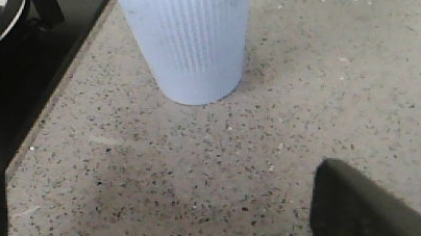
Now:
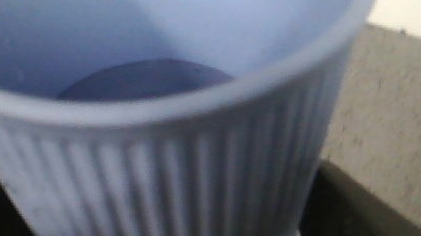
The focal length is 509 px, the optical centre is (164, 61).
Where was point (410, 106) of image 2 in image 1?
out of view
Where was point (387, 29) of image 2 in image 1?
out of view
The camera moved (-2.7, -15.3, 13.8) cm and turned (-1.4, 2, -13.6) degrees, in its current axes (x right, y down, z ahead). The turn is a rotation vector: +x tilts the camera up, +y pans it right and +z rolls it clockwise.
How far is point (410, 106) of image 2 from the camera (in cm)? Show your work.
Match in image 1: out of view, so can't triangulate
Depth by eye: about 32.9 cm
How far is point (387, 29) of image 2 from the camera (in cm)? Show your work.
Match in image 1: out of view, so can't triangulate
Depth by eye: about 37.9 cm
